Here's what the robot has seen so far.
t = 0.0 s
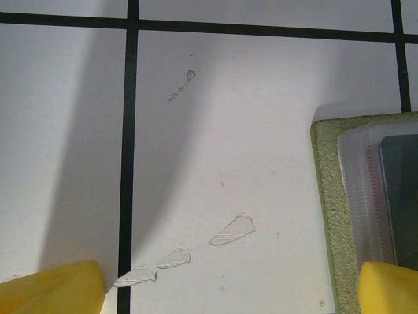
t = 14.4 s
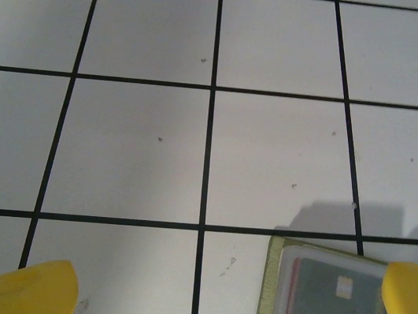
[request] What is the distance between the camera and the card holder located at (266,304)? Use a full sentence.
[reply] In camera coordinates, the card holder located at (266,304) has a depth of 17.5 cm.
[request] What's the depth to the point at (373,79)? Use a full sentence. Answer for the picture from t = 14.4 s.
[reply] Seen from the camera, the point at (373,79) lies at a depth of 23.5 cm.
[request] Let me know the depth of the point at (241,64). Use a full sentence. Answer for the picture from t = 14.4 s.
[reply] The point at (241,64) sits 23.5 cm from the camera.
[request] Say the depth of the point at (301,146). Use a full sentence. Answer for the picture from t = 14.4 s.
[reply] The depth of the point at (301,146) is 21.2 cm.
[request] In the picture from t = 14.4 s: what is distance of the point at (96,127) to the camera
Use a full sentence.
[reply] The camera depth at the point at (96,127) is 21.2 cm.
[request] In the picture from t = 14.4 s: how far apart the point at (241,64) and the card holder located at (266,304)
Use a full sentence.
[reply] The point at (241,64) and the card holder located at (266,304) are 16.5 cm apart.
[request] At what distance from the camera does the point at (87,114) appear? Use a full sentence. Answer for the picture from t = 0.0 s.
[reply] The point at (87,114) is at a depth of 10.4 cm.
